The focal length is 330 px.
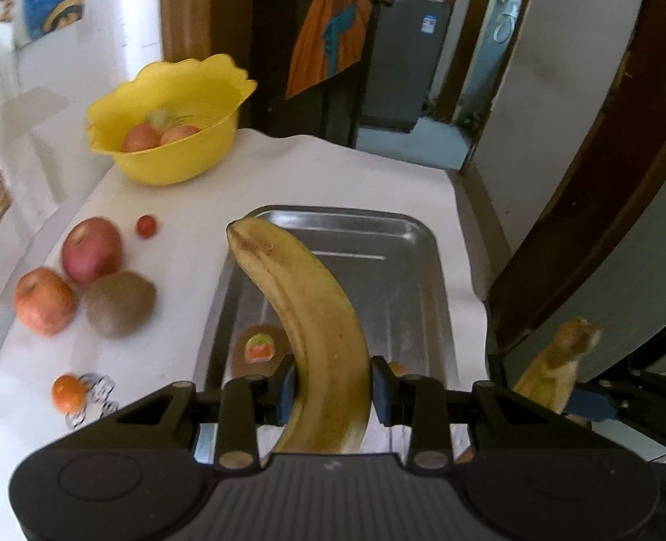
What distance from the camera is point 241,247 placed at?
15.8cm

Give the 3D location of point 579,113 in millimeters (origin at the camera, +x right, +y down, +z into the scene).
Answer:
(740, -482, 714)

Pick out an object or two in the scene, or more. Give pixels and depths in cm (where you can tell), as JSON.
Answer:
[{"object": "yellow banana", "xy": [313, 331], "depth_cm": 14.0}, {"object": "sticker", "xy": [259, 349], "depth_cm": 21.0}, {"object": "small orange fruit", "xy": [69, 393], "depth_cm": 18.4}, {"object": "kiwi", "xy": [121, 304], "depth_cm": 22.8}, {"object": "yellow bowl", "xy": [165, 125]}, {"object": "metal tray", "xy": [425, 286], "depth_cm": 30.8}]

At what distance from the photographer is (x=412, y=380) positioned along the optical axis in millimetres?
101

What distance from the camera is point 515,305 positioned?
949mm

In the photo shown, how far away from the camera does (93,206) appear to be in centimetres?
33.9

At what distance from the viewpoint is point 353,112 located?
1.356 meters

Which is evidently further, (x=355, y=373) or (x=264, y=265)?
(x=264, y=265)

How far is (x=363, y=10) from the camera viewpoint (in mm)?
892

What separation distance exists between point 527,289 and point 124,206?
101.8 centimetres

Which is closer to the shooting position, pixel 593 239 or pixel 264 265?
pixel 264 265

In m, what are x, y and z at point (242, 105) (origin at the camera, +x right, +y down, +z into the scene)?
(-0.192, -0.355, 0.630)

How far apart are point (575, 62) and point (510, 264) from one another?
2.437ft

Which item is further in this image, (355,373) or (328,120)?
(328,120)

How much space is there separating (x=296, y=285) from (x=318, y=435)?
6.6 centimetres

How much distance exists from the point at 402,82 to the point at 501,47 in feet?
2.840

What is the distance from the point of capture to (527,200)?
104.0 centimetres

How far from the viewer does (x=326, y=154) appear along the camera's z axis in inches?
17.61
